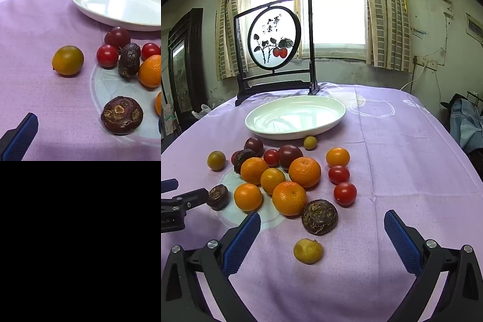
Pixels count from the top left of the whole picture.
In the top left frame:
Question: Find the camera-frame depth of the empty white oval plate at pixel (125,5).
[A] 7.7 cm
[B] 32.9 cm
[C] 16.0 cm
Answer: B

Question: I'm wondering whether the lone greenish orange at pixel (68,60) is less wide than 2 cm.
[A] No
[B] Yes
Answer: A

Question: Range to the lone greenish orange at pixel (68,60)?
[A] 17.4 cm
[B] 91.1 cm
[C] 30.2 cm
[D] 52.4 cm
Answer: A

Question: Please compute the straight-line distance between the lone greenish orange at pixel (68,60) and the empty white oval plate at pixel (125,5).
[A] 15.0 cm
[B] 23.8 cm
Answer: B

